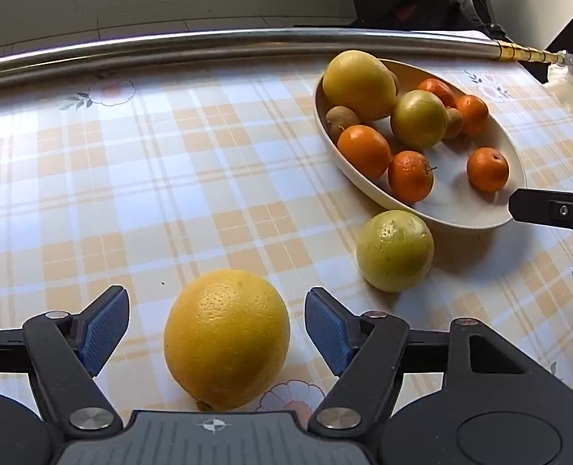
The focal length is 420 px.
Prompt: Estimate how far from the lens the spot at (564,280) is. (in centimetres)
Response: 29.9 centimetres.

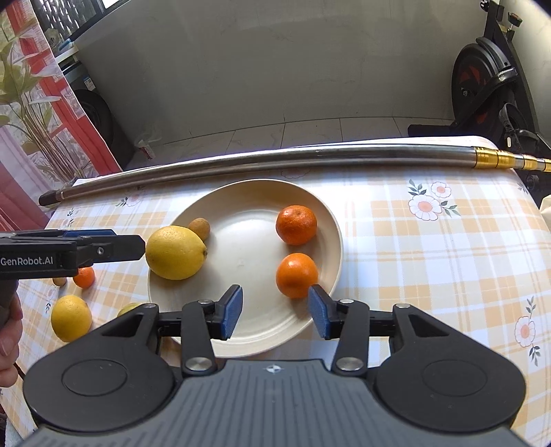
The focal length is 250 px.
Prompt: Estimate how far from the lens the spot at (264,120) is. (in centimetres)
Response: 134.1 centimetres.

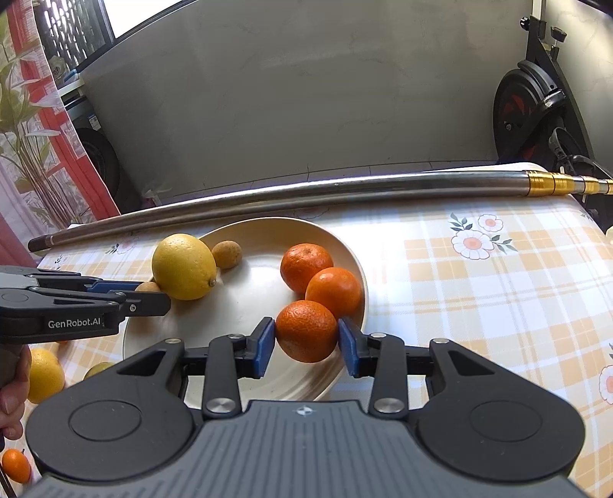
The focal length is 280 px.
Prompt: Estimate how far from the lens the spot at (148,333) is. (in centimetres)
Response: 20.9 centimetres.

